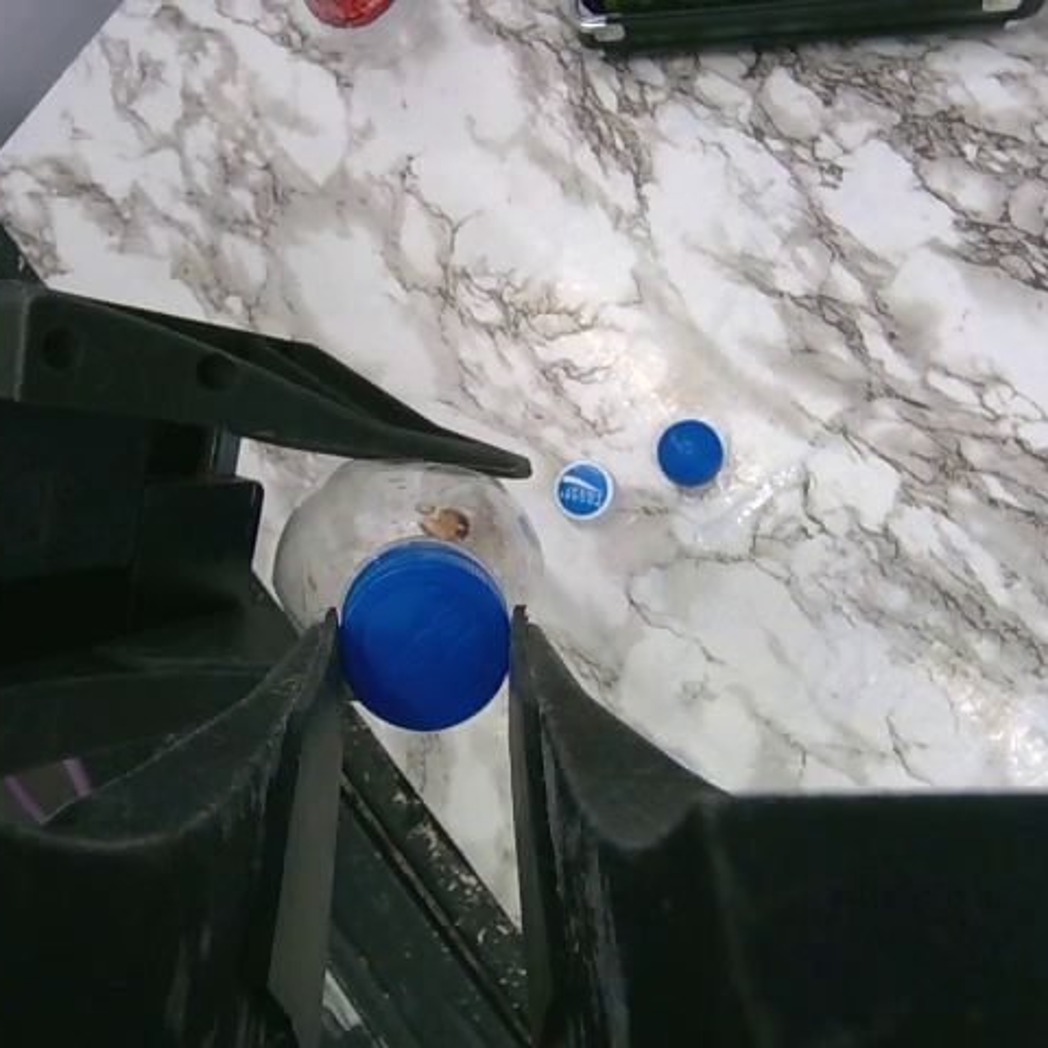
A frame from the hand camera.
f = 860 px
The bottle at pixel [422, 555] doesn't move. Which way, right or left, does the plain blue round cap at pixel [688, 448] need to travel in the image to reach it?
Answer:
Left.
The bottle is the goal; which way does the blue logo move relative to the camera: farther or closer?
Answer:
Closer.
With respect to the camera, is the plain blue round cap at pixel [688, 448] moved farther or closer when it's brought to the bottle?
Answer:
Closer.
In terms of the image's left and right, which way does the blue logo go to reach the bottle?
Answer:
Left.
